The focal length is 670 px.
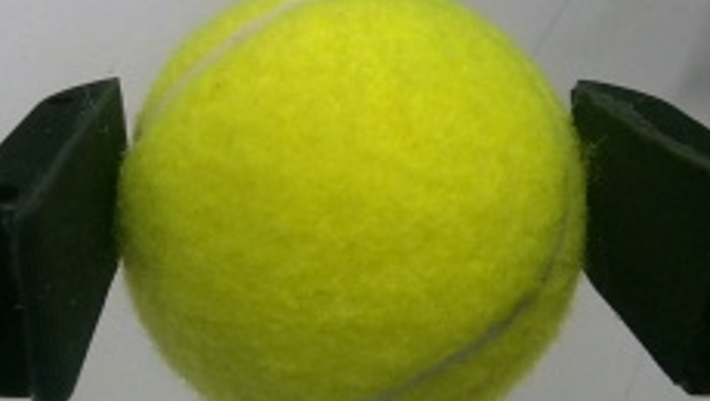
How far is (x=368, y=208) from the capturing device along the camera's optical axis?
6.5 centimetres

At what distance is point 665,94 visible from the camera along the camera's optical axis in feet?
1.07

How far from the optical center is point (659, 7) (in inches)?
14.20

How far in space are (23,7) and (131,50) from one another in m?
0.06

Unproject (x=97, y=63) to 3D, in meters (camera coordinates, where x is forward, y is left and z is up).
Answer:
(0.289, 0.115, 0.061)

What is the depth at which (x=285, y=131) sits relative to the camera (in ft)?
0.22

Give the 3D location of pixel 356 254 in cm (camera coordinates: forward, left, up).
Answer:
(6.6, 0.0, -0.5)

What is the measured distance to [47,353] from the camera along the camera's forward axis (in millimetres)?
73

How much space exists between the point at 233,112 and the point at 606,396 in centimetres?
21.5

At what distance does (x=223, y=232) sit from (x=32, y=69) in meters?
0.26

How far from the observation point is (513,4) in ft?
1.14

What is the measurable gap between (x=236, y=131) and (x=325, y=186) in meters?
0.01

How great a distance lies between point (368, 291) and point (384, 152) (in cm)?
1.4

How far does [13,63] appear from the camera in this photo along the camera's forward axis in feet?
0.93

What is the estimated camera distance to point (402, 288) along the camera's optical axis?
6.6 centimetres

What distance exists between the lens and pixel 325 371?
0.07 metres

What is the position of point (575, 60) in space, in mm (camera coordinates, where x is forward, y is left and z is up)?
(331, -106, 68)
